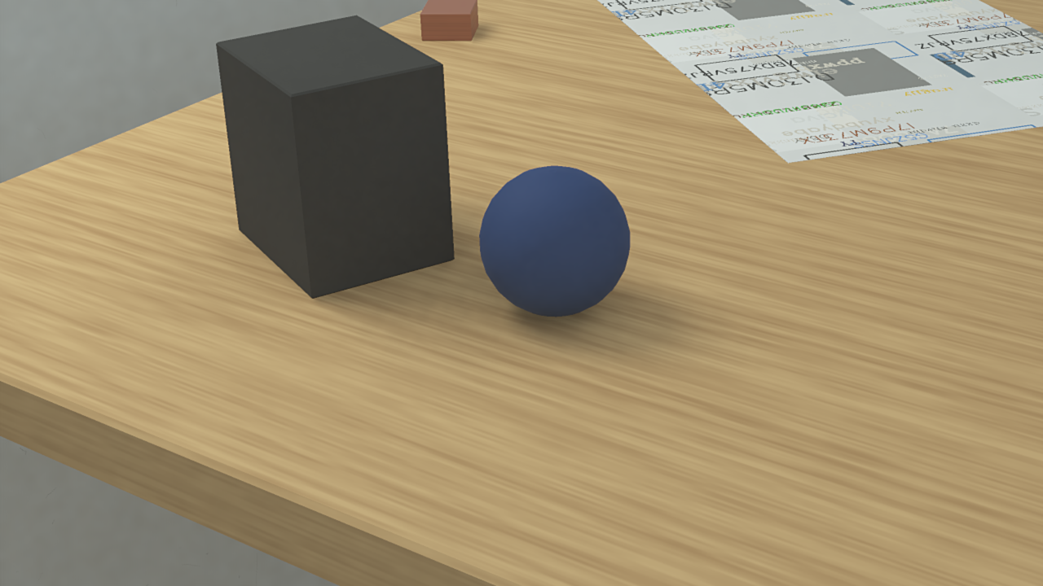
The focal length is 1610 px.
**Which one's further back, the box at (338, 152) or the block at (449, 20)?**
block

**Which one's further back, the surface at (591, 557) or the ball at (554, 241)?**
ball at (554, 241)

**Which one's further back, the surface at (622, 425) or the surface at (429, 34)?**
surface at (429, 34)

